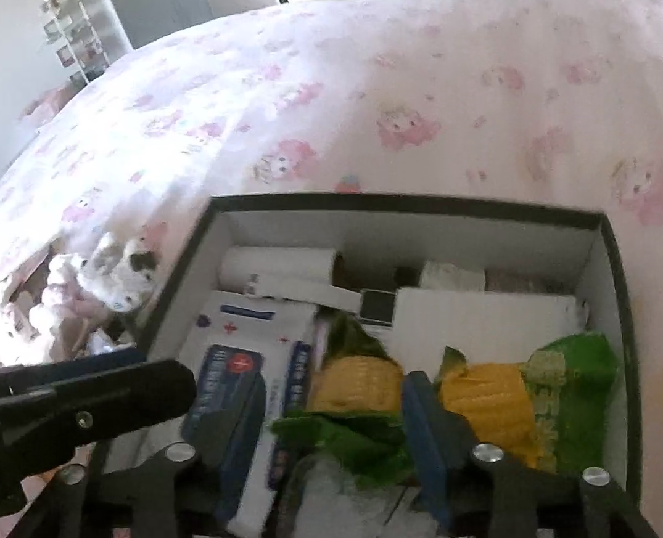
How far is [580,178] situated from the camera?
0.297 metres

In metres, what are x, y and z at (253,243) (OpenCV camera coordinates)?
(-0.065, -0.022, 0.313)

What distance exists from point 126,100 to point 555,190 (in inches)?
37.30

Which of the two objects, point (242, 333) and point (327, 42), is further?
point (327, 42)

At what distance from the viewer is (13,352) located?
0.344m

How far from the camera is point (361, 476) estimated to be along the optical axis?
18.7 centimetres

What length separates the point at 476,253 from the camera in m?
0.261

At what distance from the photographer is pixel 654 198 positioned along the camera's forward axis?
0.743ft

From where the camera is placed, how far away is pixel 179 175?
50.5 centimetres

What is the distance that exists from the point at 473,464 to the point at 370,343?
0.148 metres

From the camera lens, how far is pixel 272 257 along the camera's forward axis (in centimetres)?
29.9

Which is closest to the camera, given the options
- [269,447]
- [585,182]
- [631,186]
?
[269,447]

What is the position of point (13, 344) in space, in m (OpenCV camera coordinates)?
(-0.395, 0.089, 0.342)

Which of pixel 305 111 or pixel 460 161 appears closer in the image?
pixel 460 161

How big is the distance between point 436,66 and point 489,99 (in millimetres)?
143

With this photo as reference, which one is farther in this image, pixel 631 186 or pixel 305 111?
pixel 305 111

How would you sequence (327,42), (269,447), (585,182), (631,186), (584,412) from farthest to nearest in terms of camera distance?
(327,42) → (585,182) → (631,186) → (269,447) → (584,412)

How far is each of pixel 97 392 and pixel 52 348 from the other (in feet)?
1.201

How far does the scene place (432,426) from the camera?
0.286ft

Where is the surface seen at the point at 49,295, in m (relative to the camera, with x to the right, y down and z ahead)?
(-0.331, 0.028, 0.355)

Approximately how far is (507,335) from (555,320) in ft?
0.119

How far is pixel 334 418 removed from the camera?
7.44 inches

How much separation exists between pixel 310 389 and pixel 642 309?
0.781ft
